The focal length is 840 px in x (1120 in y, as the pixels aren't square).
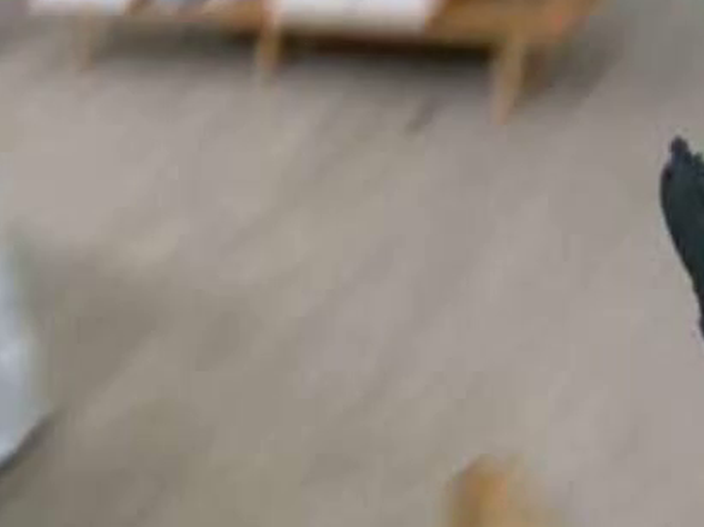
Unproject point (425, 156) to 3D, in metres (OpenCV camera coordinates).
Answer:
(0.150, -0.169, 1.722)

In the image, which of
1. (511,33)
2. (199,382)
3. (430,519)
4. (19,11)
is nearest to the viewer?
(430,519)

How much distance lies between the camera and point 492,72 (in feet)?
6.731

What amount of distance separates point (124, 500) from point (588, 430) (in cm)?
58.0

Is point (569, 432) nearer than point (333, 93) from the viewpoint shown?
Yes

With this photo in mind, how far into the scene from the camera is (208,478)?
1.067 m

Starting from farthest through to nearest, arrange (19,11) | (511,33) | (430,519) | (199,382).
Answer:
(19,11), (511,33), (199,382), (430,519)

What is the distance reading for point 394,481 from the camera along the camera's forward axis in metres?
1.029

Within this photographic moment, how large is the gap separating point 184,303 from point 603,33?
1281mm

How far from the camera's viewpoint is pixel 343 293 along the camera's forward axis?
1360 millimetres

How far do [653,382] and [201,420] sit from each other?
596mm

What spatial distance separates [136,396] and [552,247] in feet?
2.256

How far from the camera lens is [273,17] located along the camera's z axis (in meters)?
2.062

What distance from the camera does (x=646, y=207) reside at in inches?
57.20

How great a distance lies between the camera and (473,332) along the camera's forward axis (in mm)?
1241

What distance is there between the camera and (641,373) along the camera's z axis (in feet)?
3.711

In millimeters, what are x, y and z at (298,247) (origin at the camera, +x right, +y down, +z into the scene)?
(-95, -26, 1499)

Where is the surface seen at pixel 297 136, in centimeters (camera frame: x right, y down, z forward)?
(-12.4, -22.4, 190.0)

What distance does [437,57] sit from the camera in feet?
7.139

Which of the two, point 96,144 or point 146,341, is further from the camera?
point 96,144

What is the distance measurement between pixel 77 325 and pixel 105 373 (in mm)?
158

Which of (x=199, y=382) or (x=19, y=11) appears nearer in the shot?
(x=199, y=382)

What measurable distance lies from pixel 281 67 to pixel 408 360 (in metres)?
1.258
